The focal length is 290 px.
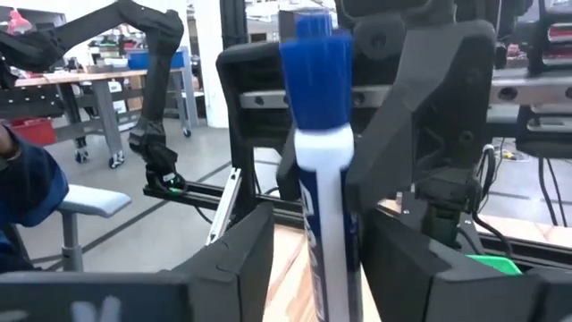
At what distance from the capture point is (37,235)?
1.979 meters

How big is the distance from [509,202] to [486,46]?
9.191ft

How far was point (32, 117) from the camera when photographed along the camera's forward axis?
2.747 meters

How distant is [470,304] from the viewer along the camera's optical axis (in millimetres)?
48

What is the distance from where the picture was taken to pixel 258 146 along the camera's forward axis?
7.54 inches

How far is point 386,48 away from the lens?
0.138 meters

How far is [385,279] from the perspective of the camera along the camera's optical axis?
3.14 inches

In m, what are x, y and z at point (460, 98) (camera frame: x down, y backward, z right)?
(-0.024, -0.110, 0.067)

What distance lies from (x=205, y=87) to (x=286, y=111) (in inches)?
172.67

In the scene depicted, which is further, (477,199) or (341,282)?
(477,199)

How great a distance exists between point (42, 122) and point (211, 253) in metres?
3.601

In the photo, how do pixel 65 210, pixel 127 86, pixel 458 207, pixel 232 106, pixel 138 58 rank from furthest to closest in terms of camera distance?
pixel 127 86, pixel 138 58, pixel 65 210, pixel 458 207, pixel 232 106

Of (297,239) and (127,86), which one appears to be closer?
(297,239)

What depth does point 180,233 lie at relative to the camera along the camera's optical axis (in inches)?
77.32

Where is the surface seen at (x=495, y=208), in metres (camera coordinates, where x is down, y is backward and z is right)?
(0.360, -2.201, 1.605)

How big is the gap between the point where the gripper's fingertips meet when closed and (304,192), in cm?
2.7

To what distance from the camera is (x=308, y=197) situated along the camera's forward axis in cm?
8.4

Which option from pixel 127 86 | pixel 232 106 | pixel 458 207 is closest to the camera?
pixel 232 106

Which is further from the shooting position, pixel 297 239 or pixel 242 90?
pixel 297 239

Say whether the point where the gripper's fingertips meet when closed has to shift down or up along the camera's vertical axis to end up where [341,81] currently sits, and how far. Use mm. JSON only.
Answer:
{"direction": "up", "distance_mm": 39}

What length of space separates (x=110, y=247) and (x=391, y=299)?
2.154m

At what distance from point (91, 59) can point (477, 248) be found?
4349mm

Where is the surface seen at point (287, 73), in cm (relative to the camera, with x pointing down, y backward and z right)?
(-2.2, -7.4, 0.0)

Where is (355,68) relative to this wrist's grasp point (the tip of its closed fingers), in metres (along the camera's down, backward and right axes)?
(-0.066, -0.037, 0.024)

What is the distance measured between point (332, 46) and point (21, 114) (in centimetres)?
361.4

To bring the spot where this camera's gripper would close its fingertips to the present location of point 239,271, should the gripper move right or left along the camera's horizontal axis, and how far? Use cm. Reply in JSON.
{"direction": "left", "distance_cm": 2.0}

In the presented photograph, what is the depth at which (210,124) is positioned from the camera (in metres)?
4.441
